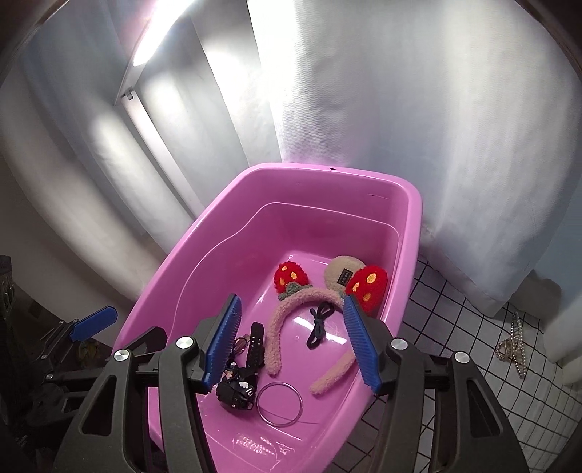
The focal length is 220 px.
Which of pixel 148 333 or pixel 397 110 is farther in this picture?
pixel 397 110

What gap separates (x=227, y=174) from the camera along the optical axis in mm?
462

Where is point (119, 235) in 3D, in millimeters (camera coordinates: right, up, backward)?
(-370, 28, -372)

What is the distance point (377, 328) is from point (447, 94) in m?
0.244

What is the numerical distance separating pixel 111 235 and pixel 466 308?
68.0 cm

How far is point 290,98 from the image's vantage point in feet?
0.661

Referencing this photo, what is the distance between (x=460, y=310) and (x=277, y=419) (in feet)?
1.091

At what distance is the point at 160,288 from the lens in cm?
23.3

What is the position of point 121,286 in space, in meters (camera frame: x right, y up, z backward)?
(-0.355, -0.078, -0.360)

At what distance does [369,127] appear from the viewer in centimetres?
23.3

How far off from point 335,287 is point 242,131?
30.3 cm

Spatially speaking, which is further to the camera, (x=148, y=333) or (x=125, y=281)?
(x=125, y=281)

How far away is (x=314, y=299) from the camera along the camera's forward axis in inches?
13.61

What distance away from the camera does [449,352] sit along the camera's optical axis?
249 mm

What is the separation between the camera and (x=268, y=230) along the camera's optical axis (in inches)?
14.84

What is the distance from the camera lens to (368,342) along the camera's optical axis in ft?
0.263

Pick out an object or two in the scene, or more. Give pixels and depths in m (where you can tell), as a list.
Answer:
- pink tub (411, 226): 0.183 m
- thin metal ring (279, 406)
- patterned strap (242, 378): 0.264 m
- dark hair tie (318, 324)

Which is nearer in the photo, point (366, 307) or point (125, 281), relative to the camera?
point (366, 307)
